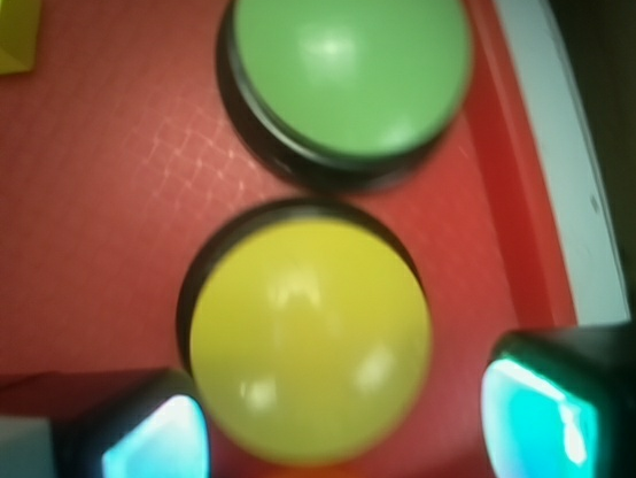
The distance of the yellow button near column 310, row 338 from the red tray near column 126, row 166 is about 91 mm.
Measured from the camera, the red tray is 131 mm away.
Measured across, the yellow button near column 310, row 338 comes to 70 mm.
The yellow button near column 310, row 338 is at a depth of 106 mm.
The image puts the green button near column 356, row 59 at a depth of 106 mm.
